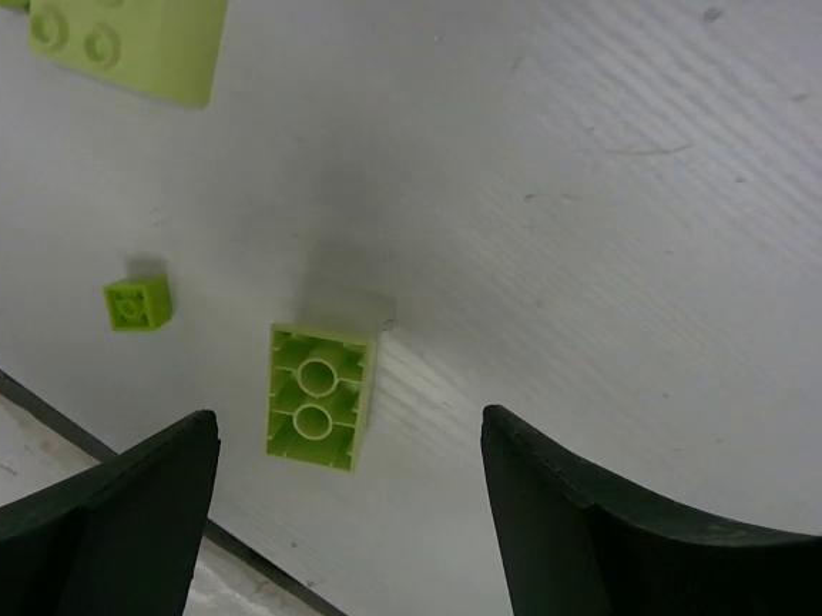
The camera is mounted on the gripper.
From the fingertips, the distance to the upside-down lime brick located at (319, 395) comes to 3.2 cm.
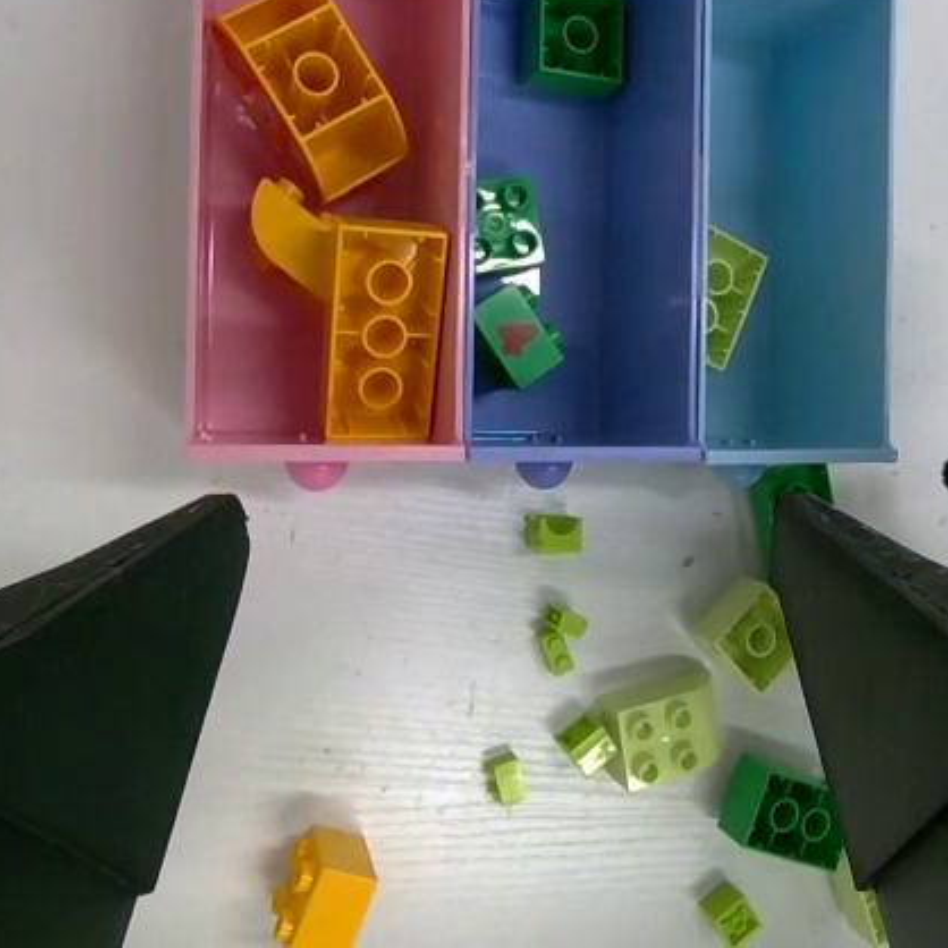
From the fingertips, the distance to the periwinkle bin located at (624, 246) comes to 19.1 cm.
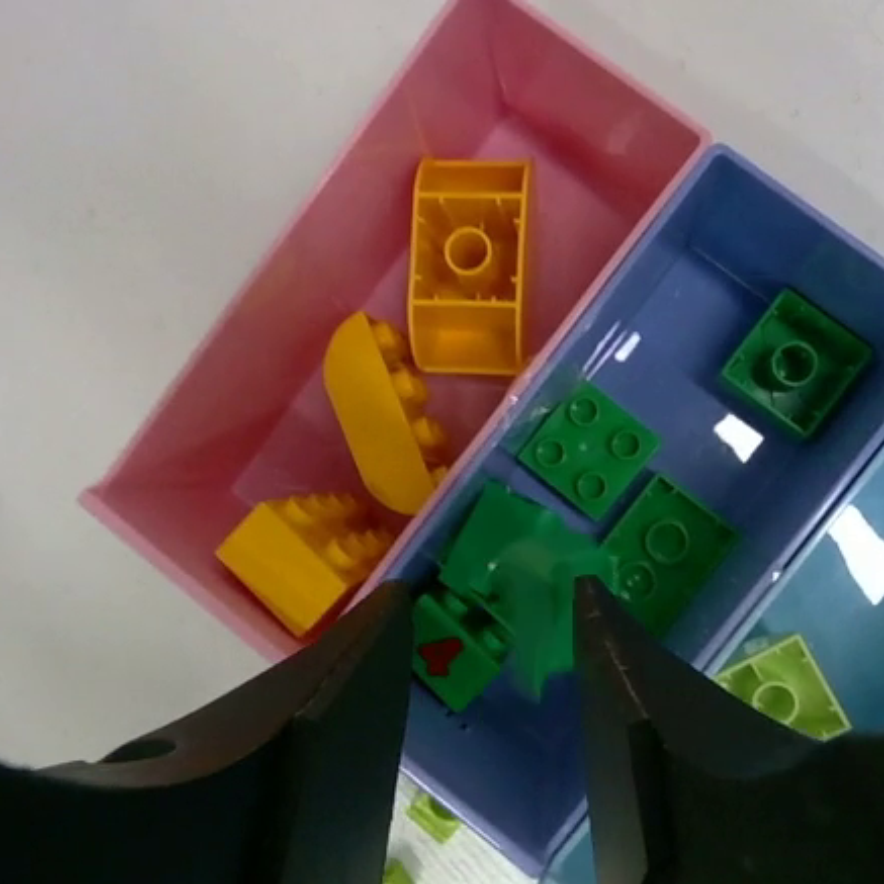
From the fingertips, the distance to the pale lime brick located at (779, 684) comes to 12.2 cm.
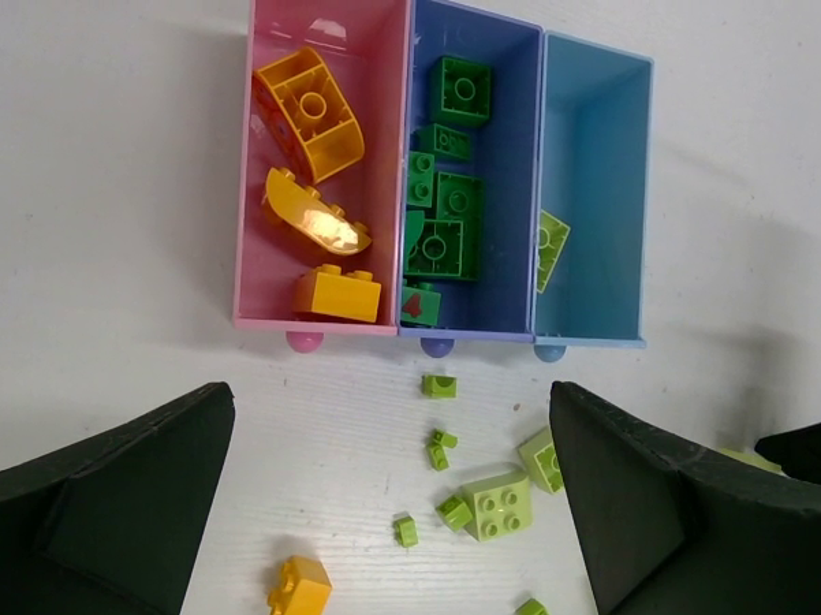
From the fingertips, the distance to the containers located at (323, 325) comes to 9.8 cm.
